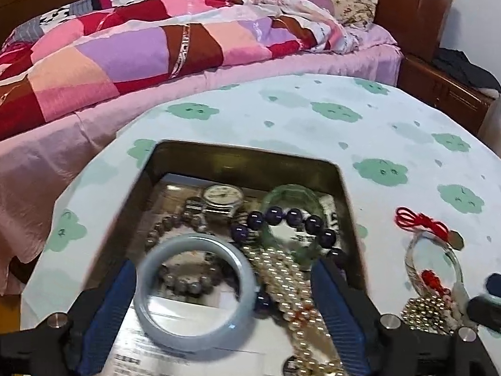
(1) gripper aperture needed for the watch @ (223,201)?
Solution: 32 millimetres
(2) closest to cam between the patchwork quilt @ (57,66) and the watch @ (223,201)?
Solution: the watch
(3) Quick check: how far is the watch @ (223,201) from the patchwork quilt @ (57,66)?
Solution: 698 millimetres
